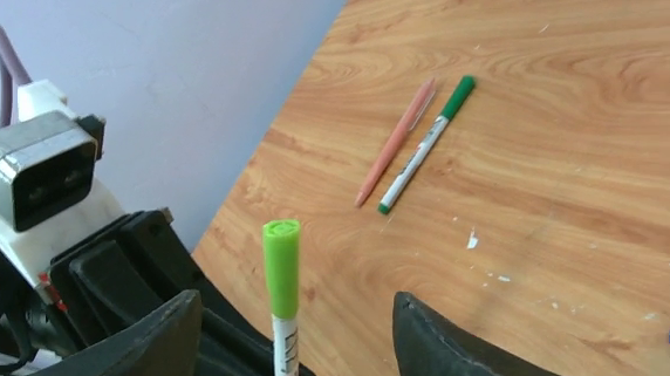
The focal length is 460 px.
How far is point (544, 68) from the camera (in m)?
0.347
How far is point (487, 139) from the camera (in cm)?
35.9
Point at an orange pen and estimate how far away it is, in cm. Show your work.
Position in the image: (426, 91)
Edges: (356, 205), (434, 81)
Apparent size = sqrt((434 - 356)**2 + (205 - 81)**2) = 146 px
Real size ~ 13.9 cm
Depth = focal length * real size / apparent size = 460 * 13.9 / 146 = 43.8 cm
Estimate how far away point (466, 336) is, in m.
0.104
